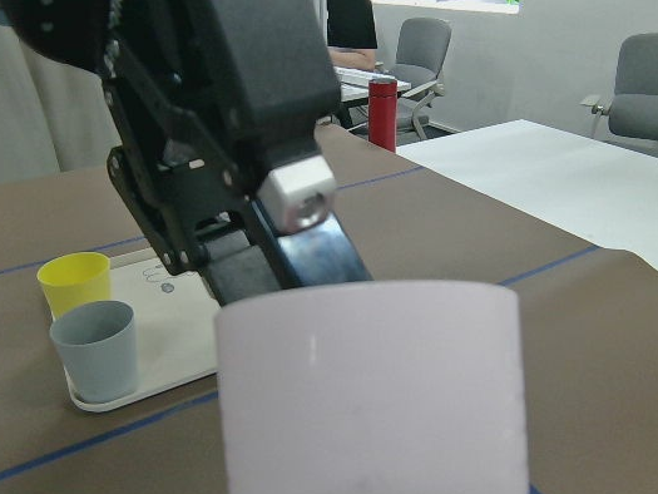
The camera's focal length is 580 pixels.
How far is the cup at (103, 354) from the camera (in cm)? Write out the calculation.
Physical size ≈ 9.9 cm
Endpoints: (84, 305), (120, 396)
Size in pixels = √((120 − 84)² + (396 − 305)²) = 98 px
Distance = focal length × physical size / size in pixels = 580 × 9.9 / 98 = 58.6 cm
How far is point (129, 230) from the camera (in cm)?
94.1
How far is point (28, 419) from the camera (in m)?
0.56
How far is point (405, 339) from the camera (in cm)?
11.9
